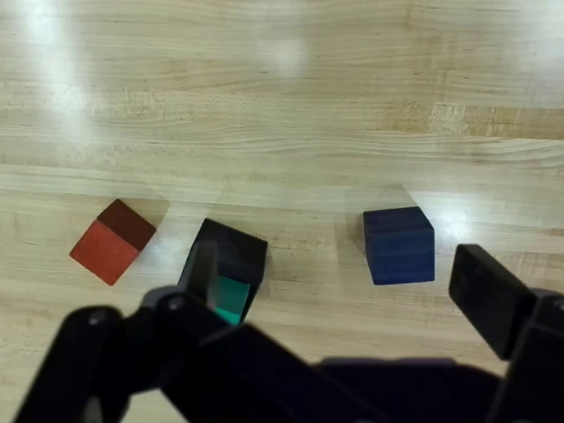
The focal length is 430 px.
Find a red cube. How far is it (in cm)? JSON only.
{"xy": [111, 244], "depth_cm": 38.7}
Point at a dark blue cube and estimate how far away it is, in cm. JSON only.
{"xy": [398, 230], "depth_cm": 35.7}
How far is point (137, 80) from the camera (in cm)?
37.8
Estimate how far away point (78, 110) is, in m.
0.39
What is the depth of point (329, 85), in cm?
36.3
